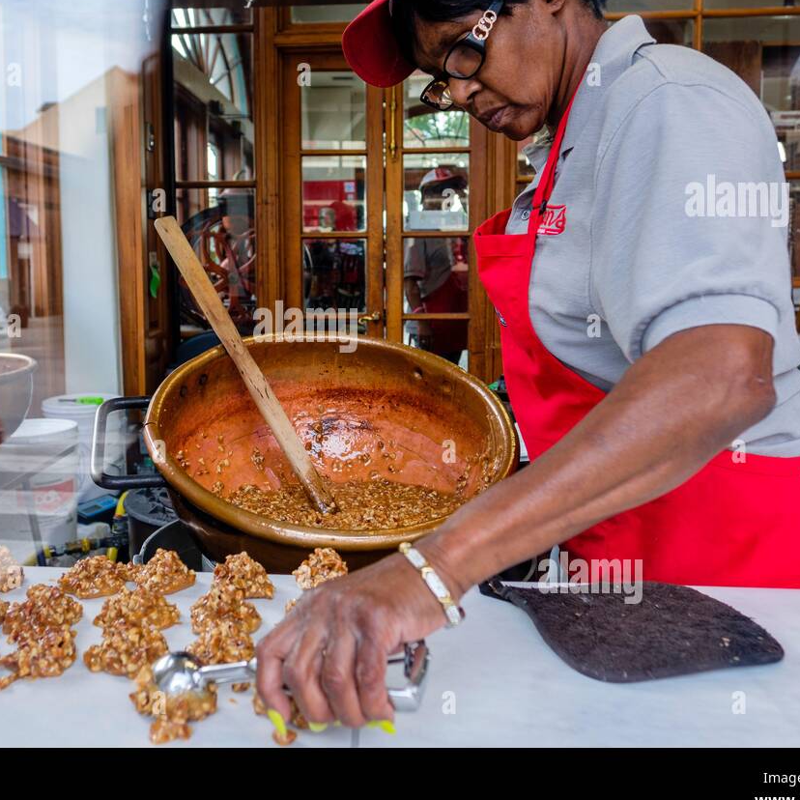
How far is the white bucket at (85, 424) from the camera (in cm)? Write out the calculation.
Opposite edges: (81, 394), (81, 486)
True size ~ 33.5 cm
Size in the image = 486 - 394 = 92 px
Focal length ~ 830 px
Distance from the camera = focal length * true size / size in the image = 830 * 33.5 / 92 = 302.2 cm
